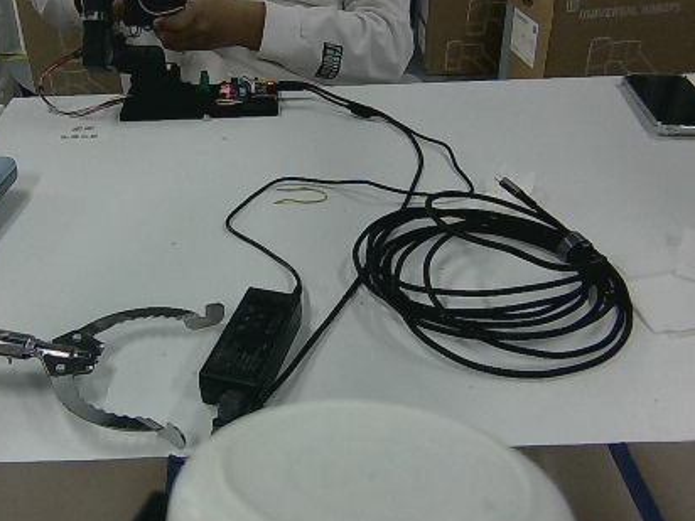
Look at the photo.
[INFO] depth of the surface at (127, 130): 92.2 centimeters
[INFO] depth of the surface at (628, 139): 90.5 centimeters
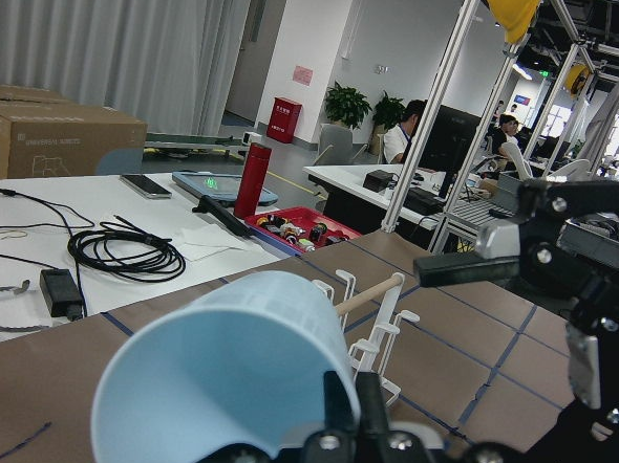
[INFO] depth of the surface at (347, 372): 14.4 centimeters
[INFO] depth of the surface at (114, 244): 105.6 centimeters
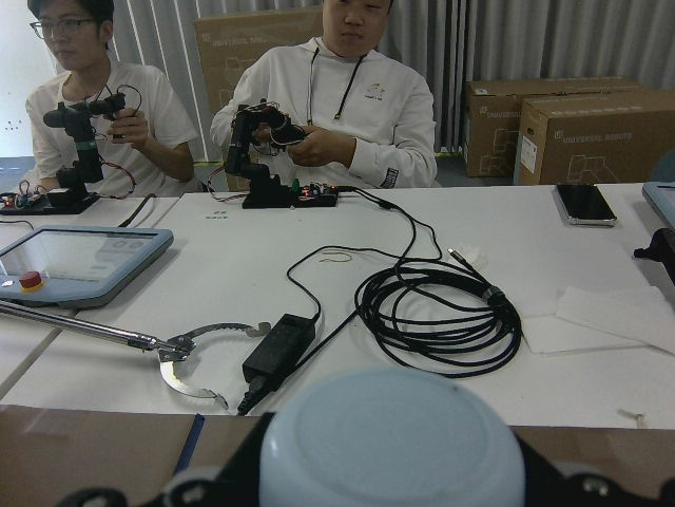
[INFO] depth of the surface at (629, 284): 70.6 centimeters
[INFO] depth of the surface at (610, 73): 292.5 centimeters
